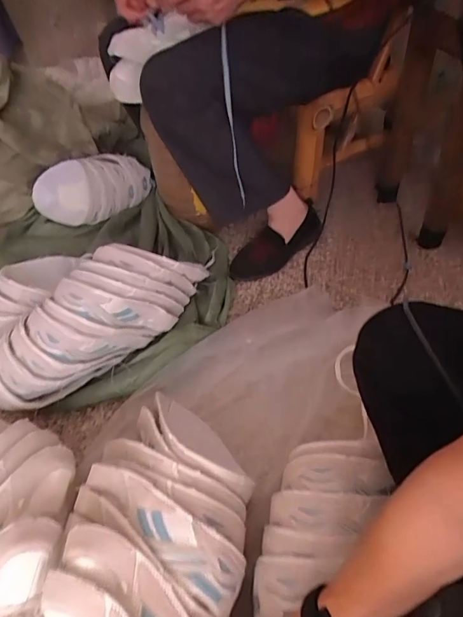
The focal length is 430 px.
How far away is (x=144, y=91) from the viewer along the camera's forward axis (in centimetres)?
75.5

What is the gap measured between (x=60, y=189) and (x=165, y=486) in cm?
80.2

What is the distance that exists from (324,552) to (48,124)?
106.0 centimetres

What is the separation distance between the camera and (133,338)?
73.6 cm

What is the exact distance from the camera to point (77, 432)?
723 mm

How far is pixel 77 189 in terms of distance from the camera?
1.012m

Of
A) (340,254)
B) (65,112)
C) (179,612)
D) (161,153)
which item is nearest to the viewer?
(179,612)

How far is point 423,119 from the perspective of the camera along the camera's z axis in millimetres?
1011

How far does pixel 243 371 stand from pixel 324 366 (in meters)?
0.141

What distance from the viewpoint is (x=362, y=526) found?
47.0cm

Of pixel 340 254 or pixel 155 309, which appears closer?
pixel 155 309

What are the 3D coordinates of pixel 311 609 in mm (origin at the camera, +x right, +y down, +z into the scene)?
(74, 276, 392)

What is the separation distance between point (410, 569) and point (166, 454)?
0.302 metres

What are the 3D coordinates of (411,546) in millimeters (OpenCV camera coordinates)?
(133, 176, 316)

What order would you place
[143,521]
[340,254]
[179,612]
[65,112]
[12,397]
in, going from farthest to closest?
[65,112]
[340,254]
[12,397]
[143,521]
[179,612]

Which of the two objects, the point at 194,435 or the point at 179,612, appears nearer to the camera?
the point at 179,612

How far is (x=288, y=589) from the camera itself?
1.474 feet

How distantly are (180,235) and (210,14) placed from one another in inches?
16.58

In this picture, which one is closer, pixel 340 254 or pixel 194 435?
pixel 194 435

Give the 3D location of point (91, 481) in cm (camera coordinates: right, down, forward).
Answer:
(-17.4, 21.6, 53.4)

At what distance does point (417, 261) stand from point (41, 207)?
0.911 metres

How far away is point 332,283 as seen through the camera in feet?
2.959

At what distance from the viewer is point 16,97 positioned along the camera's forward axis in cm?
99.2
